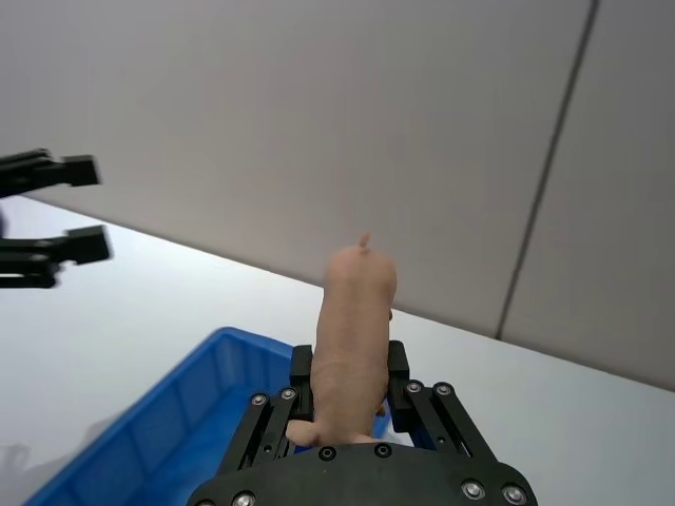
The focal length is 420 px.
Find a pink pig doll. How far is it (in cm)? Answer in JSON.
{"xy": [358, 337], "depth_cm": 14.9}
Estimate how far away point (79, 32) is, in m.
0.554
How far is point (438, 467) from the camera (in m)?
0.100
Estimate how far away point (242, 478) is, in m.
0.100
